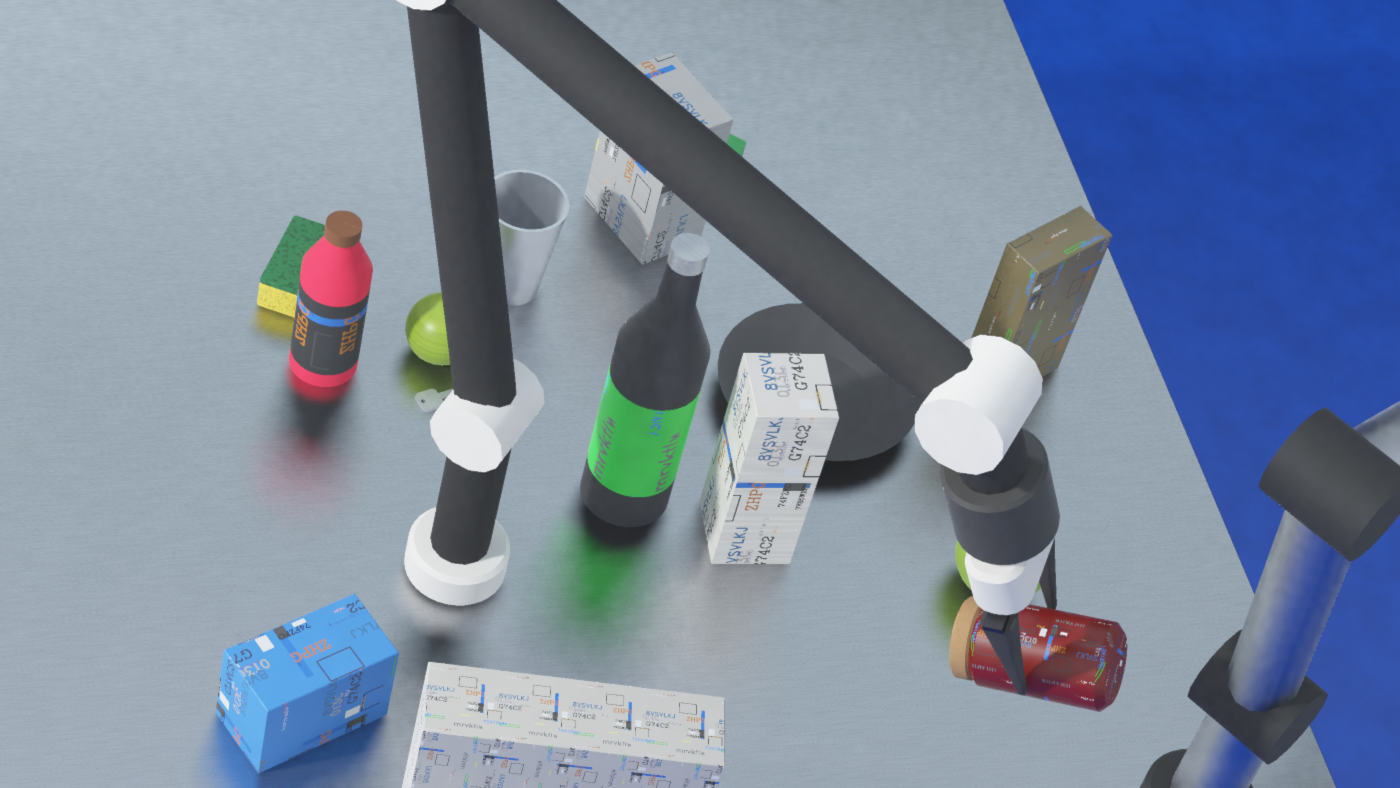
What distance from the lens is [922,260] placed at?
115.78 inches

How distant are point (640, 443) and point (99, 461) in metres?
0.443

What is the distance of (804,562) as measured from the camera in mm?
2677

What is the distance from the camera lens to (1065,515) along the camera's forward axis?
2.767m

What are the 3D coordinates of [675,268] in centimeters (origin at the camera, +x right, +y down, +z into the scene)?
(-1.9, -9.7, 247.0)

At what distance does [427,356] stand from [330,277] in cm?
14.1

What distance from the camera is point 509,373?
2418 mm

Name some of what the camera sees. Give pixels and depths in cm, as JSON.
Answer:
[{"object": "box", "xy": [1044, 286], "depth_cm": 273.1}, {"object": "jar", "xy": [1049, 656], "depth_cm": 230.9}]

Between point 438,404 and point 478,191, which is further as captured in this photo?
point 438,404

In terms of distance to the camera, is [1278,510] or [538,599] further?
[1278,510]

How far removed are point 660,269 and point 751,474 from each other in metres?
0.355

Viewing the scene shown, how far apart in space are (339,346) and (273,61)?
0.401 m

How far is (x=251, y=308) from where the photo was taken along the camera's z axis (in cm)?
274.7

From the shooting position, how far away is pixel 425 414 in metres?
2.705

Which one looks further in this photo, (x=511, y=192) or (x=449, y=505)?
(x=511, y=192)

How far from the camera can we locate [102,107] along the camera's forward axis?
2.871 metres

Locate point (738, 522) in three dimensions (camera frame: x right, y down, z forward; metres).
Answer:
(0.032, 0.105, 2.618)

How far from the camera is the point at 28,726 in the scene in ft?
7.960
